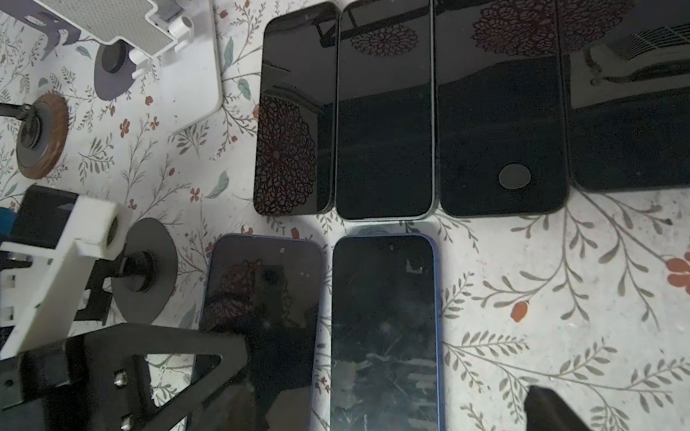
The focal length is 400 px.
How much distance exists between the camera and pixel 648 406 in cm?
17.5

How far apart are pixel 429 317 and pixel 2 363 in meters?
0.199

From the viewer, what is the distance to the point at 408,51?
249mm

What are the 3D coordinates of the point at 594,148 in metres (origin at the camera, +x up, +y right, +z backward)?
(0.032, 0.128, -0.188)

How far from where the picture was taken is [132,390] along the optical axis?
0.234 metres

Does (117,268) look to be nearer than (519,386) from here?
No

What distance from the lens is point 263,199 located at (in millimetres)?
306

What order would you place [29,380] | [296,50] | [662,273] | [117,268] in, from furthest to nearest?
[117,268], [296,50], [29,380], [662,273]

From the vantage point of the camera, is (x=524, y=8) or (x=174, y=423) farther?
(x=174, y=423)

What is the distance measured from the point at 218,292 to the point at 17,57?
500mm

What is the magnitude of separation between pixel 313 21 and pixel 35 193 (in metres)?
0.199

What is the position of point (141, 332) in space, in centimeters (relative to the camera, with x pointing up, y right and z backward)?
(-5.8, -10.8, -23.5)

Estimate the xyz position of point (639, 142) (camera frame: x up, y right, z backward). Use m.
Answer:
(0.034, 0.145, -0.178)

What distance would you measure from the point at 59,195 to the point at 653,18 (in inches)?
12.90

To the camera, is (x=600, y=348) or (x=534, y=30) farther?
(x=534, y=30)

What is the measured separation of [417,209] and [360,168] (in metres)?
0.048

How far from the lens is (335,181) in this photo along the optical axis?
27.2cm

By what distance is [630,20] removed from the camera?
182 millimetres

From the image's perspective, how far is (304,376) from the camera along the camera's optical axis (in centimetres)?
26.8

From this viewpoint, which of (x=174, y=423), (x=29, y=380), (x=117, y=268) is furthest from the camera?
(x=117, y=268)

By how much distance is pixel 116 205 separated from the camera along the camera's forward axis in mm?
248

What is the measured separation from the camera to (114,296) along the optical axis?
1.278ft
